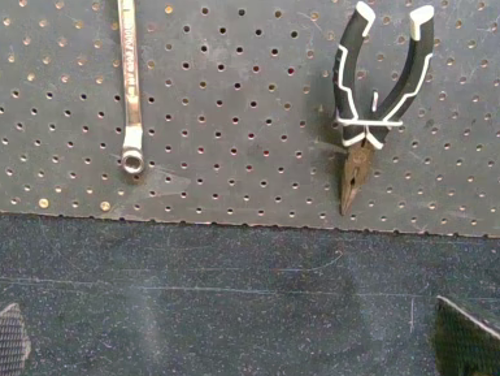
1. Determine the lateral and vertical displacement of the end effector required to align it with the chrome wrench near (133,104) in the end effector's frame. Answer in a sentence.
You'd move 0.080 m left and 0.024 m down.
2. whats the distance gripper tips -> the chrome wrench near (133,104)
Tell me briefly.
Approximately 0.248 m.
